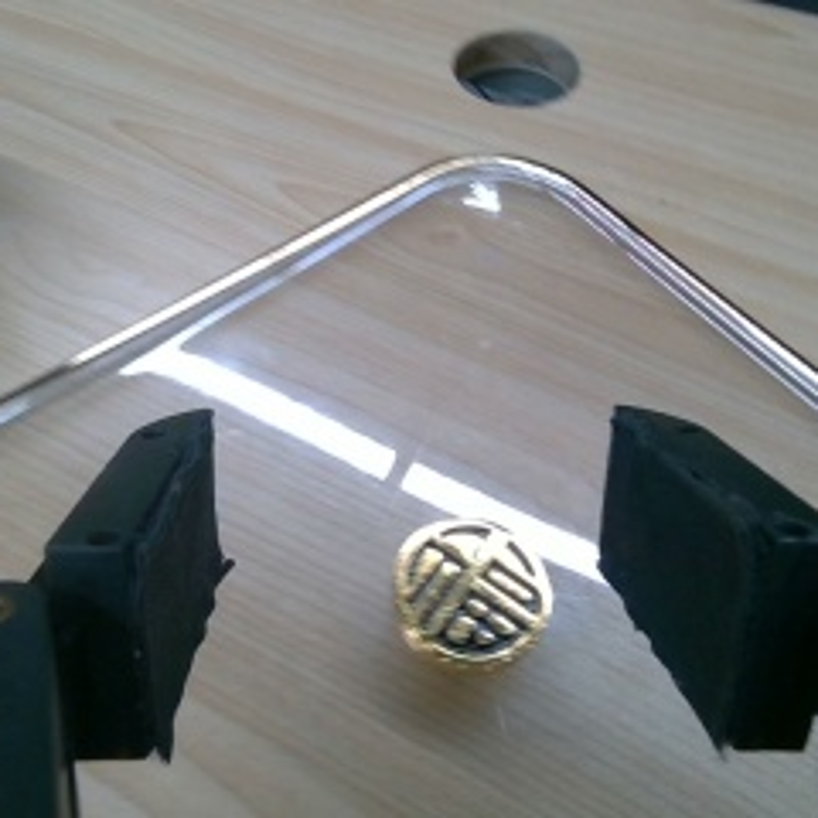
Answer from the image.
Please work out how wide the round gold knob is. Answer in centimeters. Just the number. 3
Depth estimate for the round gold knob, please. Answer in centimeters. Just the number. 16
